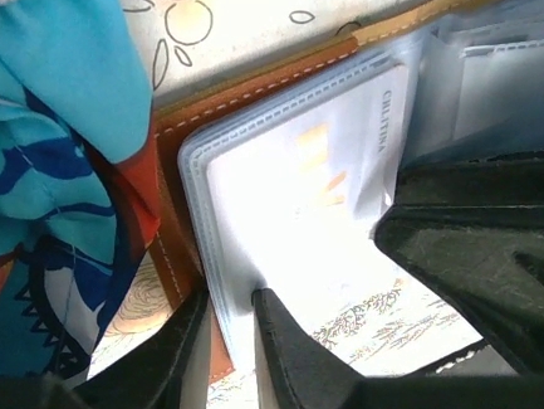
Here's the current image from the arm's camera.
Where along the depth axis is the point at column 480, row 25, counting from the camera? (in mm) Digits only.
128

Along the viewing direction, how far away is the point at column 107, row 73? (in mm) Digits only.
73

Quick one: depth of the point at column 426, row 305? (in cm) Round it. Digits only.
23

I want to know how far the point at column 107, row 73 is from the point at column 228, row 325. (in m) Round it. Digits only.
0.10

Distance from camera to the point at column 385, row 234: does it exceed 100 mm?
yes

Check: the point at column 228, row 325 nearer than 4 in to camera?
no

